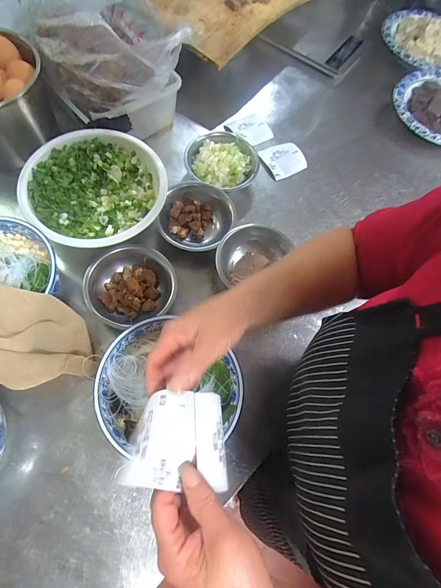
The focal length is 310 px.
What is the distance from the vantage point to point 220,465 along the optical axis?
26.2cm

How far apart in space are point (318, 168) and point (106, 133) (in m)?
0.40

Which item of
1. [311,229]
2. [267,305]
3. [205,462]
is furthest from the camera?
[311,229]

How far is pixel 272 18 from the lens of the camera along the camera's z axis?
67.8 cm

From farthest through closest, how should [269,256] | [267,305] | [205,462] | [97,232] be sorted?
[269,256] → [97,232] → [267,305] → [205,462]

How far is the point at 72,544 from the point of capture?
0.36 meters

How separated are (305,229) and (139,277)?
306mm

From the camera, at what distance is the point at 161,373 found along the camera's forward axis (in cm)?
28.8

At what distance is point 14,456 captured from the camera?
0.38 meters

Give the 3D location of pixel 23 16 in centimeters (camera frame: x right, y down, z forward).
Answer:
(-35.9, -50.5, 54.7)

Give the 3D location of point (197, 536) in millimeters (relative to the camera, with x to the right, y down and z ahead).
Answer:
(-17, 172, 218)

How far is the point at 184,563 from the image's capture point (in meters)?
0.20

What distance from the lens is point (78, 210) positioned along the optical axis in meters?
0.46

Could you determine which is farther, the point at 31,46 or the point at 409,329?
the point at 31,46

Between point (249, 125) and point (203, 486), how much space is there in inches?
24.89

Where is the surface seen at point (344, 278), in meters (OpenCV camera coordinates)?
(0.145, -0.018, 0.377)

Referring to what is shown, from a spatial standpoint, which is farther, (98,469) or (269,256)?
(269,256)

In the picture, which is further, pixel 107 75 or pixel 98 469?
pixel 107 75

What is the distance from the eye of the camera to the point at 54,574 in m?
0.34

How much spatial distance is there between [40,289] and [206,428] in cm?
29.0

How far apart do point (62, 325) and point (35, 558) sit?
27.3 centimetres

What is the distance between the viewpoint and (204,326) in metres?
0.28

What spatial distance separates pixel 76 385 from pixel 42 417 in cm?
5.7
